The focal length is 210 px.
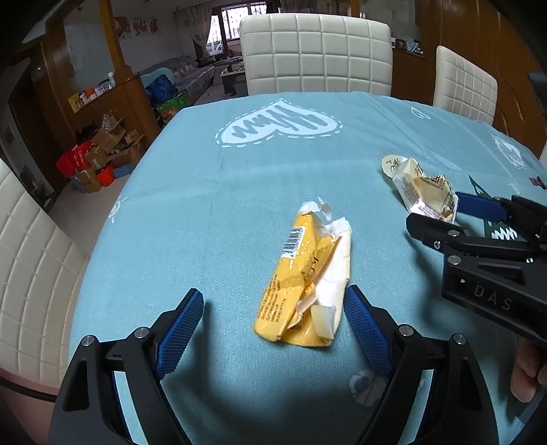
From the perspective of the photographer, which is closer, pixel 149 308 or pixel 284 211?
pixel 149 308

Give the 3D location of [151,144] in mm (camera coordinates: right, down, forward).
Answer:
(-1222, -881, 1708)

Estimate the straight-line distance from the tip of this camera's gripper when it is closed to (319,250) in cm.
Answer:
3.8

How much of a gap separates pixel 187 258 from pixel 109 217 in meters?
0.136

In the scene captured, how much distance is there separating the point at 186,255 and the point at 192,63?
5507mm

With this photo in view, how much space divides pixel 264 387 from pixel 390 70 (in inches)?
26.51

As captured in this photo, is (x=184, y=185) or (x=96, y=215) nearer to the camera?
(x=184, y=185)

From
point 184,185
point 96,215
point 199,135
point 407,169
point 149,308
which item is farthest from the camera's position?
point 96,215

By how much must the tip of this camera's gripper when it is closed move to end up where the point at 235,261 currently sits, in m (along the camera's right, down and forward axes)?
(-0.026, -0.015, 0.011)

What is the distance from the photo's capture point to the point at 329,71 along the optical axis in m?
0.405

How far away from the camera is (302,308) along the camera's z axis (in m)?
0.099

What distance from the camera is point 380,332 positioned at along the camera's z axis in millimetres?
71

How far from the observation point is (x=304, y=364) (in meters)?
0.099

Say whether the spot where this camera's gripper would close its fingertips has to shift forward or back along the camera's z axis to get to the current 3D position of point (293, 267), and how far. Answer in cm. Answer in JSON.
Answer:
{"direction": "back", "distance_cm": 2.0}

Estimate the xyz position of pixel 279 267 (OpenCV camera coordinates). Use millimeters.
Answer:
(3, 19, 115)

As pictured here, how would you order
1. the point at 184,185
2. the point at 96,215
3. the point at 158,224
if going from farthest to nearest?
the point at 96,215, the point at 184,185, the point at 158,224

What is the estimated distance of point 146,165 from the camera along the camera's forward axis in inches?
9.31

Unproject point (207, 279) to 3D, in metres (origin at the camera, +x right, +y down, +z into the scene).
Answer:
(-0.045, 0.031, 0.135)

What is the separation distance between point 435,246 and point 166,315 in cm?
14.8

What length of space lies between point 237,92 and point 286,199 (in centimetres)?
299.2

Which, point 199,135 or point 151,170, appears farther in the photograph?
point 199,135

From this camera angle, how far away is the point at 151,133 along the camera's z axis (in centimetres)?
164.7

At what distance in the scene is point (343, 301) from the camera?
0.115 m

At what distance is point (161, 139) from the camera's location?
28.1 cm

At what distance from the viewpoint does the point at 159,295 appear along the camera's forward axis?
129mm

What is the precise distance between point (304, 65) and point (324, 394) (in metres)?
0.589

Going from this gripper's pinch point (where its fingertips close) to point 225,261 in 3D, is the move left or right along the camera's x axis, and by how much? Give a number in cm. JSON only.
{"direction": "left", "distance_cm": 3.3}
